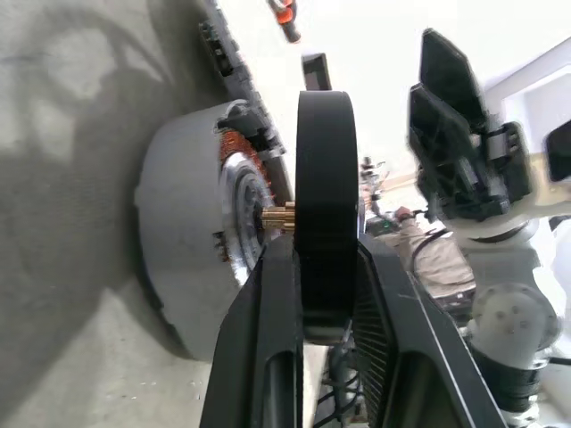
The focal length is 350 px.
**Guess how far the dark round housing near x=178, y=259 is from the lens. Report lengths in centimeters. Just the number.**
9.8

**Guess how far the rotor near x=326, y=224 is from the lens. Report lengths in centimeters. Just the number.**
8.3

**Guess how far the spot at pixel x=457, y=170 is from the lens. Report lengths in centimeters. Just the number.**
17.6

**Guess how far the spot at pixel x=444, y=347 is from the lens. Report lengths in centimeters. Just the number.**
6.0

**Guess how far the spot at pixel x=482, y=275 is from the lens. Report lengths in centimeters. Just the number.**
25.0

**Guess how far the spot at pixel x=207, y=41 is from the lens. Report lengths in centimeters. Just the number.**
15.5

